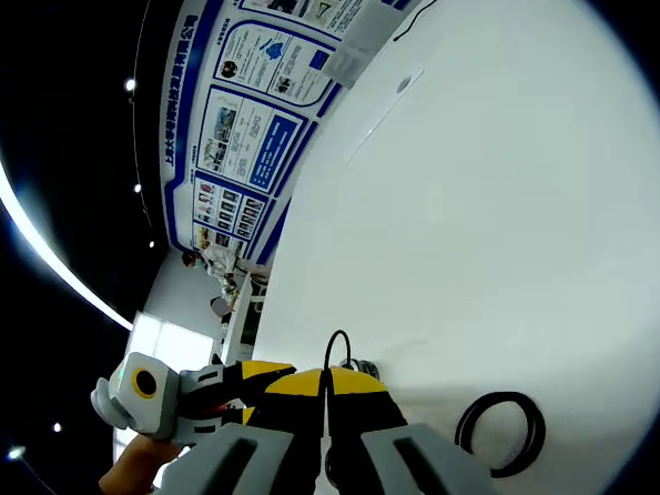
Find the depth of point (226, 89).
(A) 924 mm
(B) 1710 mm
(B)
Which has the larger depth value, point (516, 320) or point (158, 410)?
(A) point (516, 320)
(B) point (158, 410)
(B)
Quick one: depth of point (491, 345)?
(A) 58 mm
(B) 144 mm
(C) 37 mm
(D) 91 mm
(D)
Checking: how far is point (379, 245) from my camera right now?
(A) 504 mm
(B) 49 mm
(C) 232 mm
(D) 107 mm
(C)
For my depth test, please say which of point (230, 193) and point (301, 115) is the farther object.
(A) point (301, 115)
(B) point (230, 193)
(B)
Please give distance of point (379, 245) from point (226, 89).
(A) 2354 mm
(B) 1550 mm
(A)
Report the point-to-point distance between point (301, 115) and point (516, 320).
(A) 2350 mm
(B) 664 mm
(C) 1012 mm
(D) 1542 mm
(A)
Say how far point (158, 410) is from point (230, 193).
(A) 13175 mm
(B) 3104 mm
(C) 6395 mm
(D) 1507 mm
(B)
